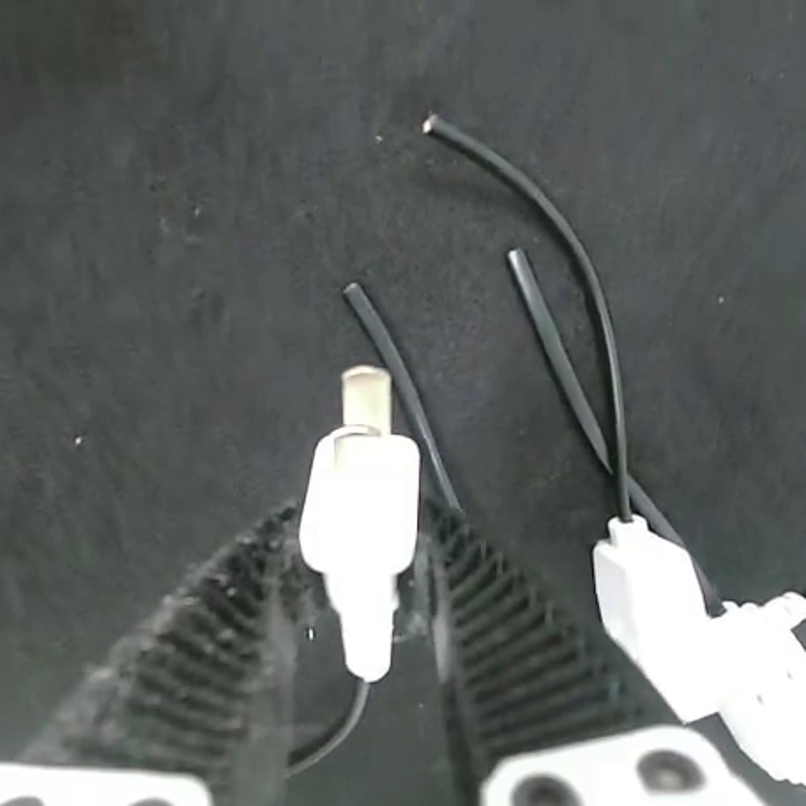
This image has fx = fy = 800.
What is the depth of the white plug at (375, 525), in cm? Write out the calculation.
True span ≈ 1.7 cm
Edges: (303, 513), (417, 532)
Span in the image = √((417 − 303)² + (532 − 513)²) = 116 px
Distance = focal length × true span / span in the image = 800 × 1.7 / 116 = 11.7 cm
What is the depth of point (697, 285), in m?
0.228
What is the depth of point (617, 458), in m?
0.227
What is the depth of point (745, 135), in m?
0.222
